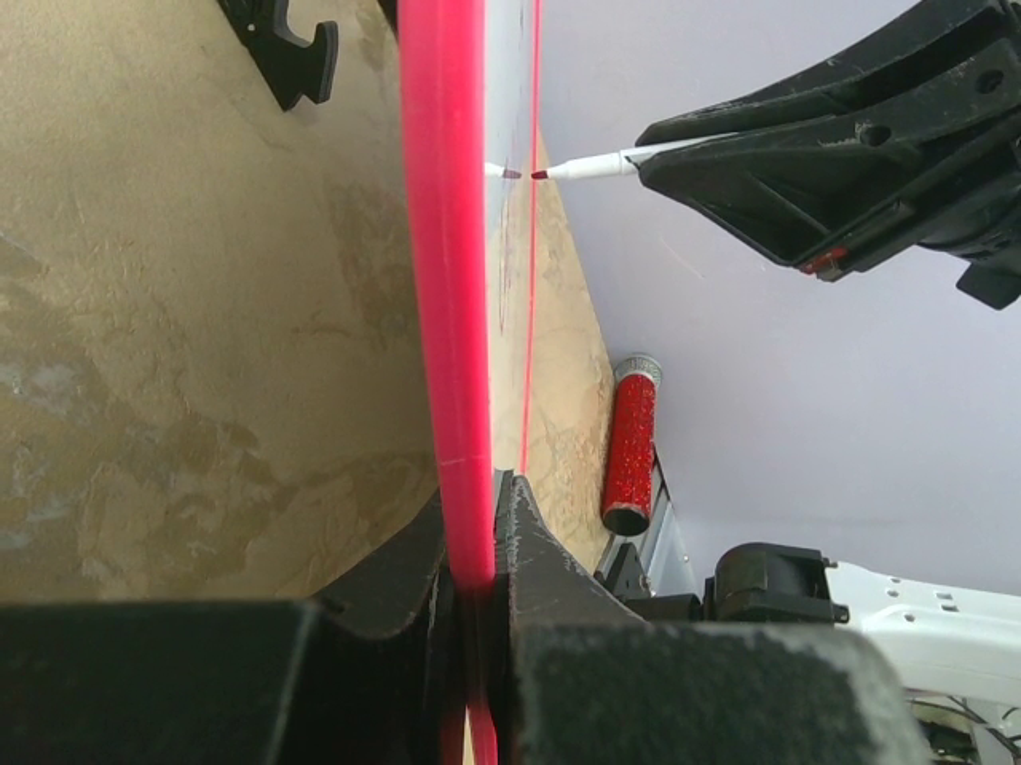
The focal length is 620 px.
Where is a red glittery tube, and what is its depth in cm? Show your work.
Location: (626, 510)
Edge pixels: (609, 444), (652, 447)
Size in pixels = sqrt((652 - 609)^2 + (447 - 444)^2) = 43 px
Actual size ≈ 3.9 cm
Depth = focal length * actual size / size in pixels = 620 * 3.9 / 43 = 56.2 cm
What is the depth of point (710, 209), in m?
0.250
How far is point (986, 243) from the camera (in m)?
0.265
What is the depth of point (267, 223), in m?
0.241
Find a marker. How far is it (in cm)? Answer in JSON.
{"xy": [622, 163], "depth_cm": 24.1}
